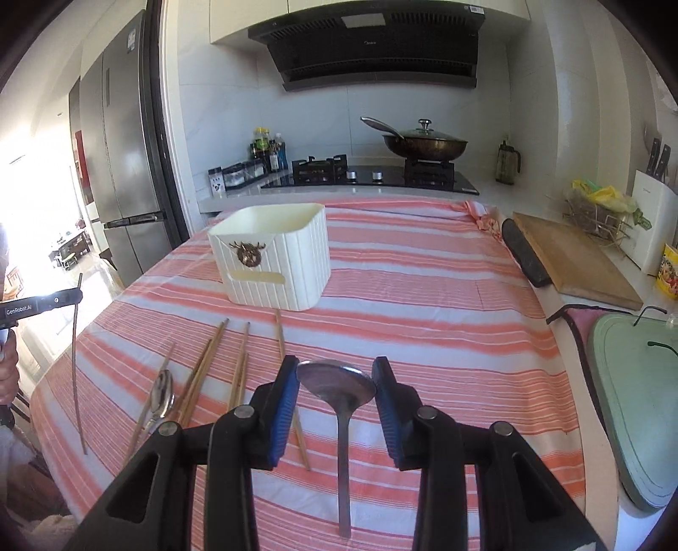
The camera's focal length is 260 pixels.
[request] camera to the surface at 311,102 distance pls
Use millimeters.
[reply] 1042 mm
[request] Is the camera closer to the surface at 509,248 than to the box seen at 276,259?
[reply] no
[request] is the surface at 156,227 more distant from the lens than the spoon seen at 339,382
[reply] yes
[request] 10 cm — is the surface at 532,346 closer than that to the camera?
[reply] no
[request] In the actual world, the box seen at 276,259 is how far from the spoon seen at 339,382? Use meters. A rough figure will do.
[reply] 0.25 m
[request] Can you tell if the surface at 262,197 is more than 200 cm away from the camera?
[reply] no
